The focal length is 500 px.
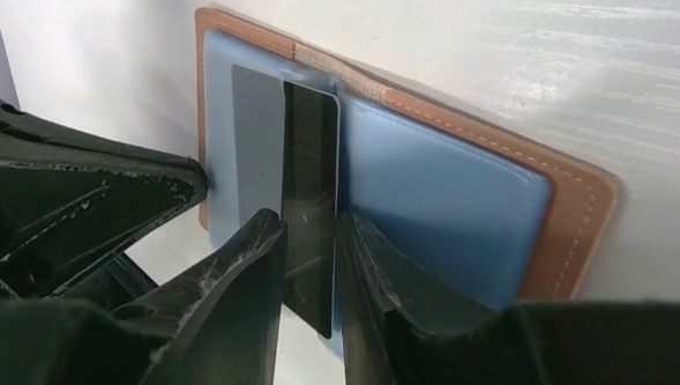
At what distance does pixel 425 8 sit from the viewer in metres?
0.122

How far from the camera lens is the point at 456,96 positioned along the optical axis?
4.87 inches

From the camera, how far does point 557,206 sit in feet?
0.368

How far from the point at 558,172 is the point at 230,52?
0.387ft

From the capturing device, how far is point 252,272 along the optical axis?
97 millimetres

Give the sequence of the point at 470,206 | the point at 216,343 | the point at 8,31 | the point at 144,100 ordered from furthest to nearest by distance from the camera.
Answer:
the point at 8,31
the point at 144,100
the point at 470,206
the point at 216,343

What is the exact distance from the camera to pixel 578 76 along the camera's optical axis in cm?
10.1

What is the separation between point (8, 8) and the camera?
453 mm

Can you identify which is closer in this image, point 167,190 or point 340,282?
point 340,282

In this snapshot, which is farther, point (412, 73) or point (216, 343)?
point (412, 73)

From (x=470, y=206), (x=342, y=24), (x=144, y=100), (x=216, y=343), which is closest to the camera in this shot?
(x=216, y=343)

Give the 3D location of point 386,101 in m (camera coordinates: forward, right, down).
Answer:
(0.139, 0.013, -0.026)

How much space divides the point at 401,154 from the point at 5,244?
0.493 feet

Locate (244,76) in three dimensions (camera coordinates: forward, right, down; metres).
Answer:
(0.171, -0.034, -0.040)

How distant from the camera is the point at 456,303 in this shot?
8.0 cm

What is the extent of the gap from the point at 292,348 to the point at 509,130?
0.154 metres

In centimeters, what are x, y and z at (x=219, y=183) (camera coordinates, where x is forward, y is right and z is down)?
(20.8, -5.1, -0.4)

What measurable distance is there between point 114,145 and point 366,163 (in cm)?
11.1

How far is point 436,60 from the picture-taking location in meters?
0.124

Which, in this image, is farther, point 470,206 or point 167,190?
point 167,190

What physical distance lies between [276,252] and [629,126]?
83mm

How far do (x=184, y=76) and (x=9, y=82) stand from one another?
455 millimetres

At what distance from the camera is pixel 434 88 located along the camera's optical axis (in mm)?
128
